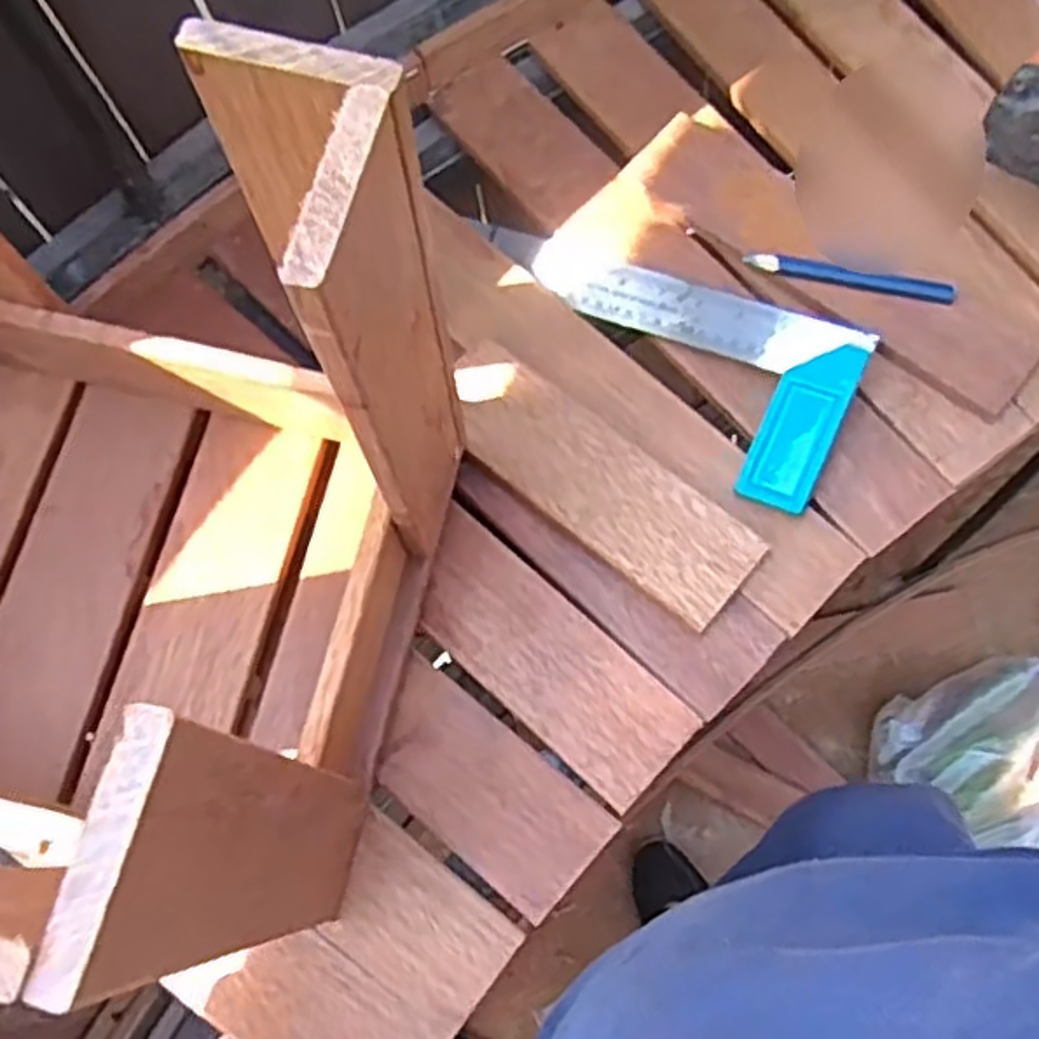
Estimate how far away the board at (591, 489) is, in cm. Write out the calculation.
Edges: (454, 373), (740, 589)
Real span ≈ 19.9 cm
Apparent span = sqrt((740 - 454)^2 + (589 - 373)^2) = 358 px
Focal length ≈ 970 px
Distance from the camera = focal length * real span / apparent span = 970 * 19.9 / 358 = 53.9 cm
